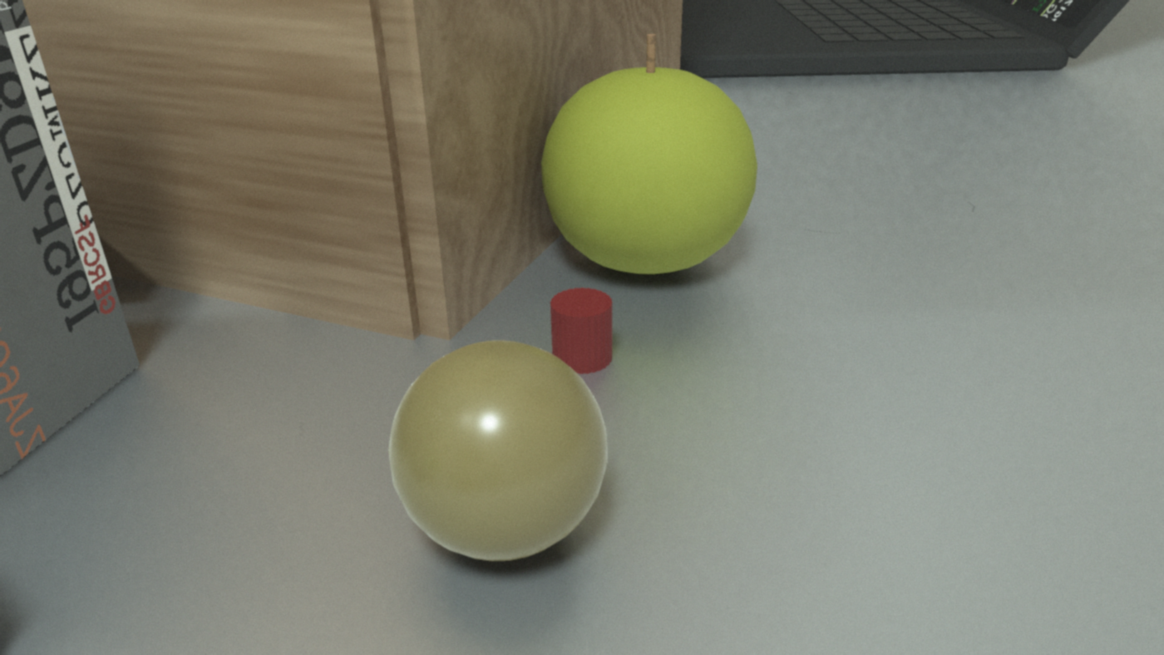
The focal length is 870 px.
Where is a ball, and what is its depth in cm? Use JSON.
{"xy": [498, 450], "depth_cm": 14.1}
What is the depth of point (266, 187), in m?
0.228
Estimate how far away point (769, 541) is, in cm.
16.6
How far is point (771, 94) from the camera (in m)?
0.438
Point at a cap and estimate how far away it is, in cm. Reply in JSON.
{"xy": [582, 329], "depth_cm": 21.2}
